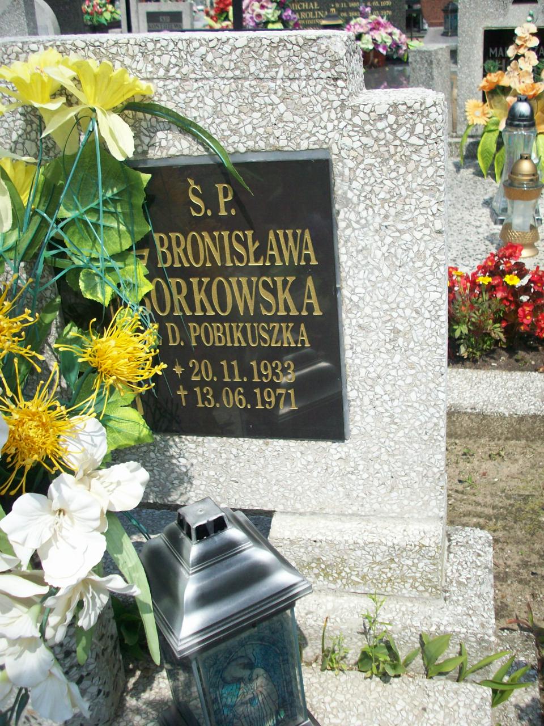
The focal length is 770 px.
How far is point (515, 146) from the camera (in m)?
2.26
